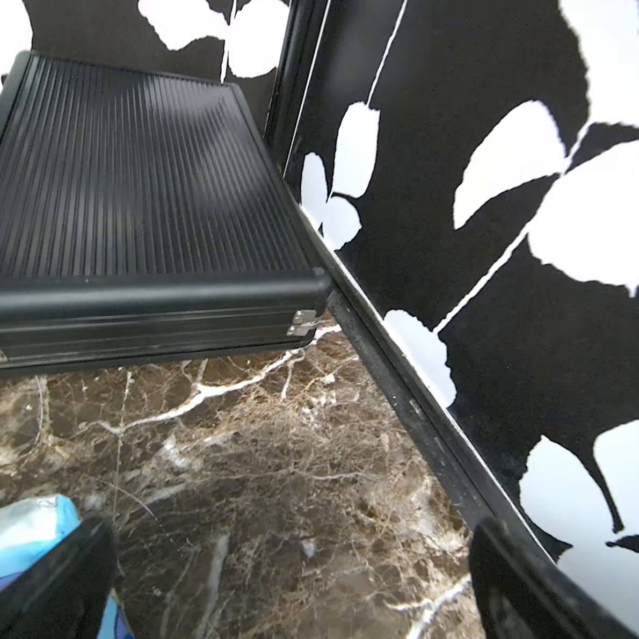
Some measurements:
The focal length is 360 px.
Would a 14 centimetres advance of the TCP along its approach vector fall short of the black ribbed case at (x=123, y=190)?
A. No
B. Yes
B.

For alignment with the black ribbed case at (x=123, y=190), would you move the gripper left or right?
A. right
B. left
B.

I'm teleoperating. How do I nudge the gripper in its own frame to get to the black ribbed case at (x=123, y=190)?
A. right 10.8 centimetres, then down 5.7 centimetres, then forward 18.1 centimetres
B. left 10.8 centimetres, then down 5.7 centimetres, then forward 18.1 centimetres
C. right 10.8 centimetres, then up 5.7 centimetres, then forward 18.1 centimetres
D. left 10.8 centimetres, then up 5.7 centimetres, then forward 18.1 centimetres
D.

